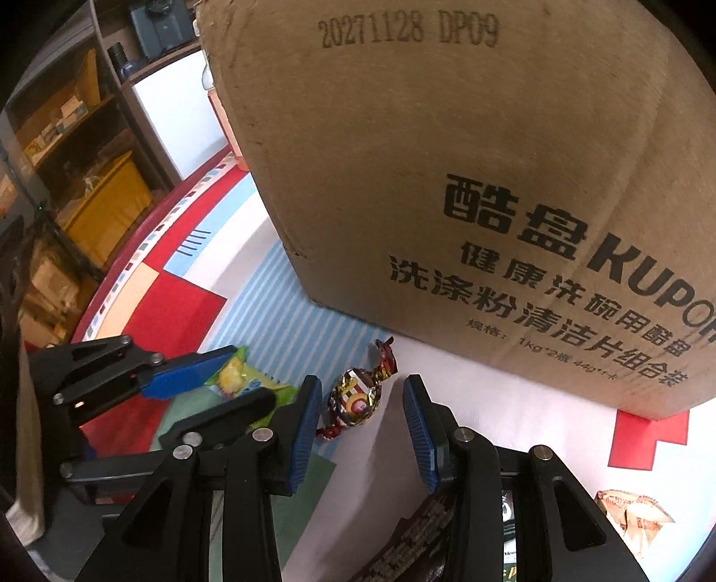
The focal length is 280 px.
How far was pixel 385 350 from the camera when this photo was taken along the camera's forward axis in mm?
122

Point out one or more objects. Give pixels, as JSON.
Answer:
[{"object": "wrapped snack", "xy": [633, 515]}, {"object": "dark packet", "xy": [416, 546]}]

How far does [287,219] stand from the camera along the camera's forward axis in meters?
0.093

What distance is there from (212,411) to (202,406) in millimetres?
49

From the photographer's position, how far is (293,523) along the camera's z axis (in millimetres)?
98

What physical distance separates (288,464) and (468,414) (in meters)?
0.085

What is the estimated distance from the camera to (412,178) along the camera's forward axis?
56 millimetres

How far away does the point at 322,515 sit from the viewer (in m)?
0.100

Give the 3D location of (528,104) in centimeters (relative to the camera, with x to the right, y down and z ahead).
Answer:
(2.7, -3.4, 3.0)

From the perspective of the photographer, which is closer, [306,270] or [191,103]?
[306,270]

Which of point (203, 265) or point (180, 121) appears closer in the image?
point (203, 265)

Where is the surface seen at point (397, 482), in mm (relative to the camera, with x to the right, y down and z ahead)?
(16, 77, 104)

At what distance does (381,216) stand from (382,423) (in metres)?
0.091

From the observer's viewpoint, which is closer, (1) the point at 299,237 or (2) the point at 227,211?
(1) the point at 299,237

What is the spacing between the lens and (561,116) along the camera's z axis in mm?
28

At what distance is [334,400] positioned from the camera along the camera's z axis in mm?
114

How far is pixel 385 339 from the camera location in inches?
5.49

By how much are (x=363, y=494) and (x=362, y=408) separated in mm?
42
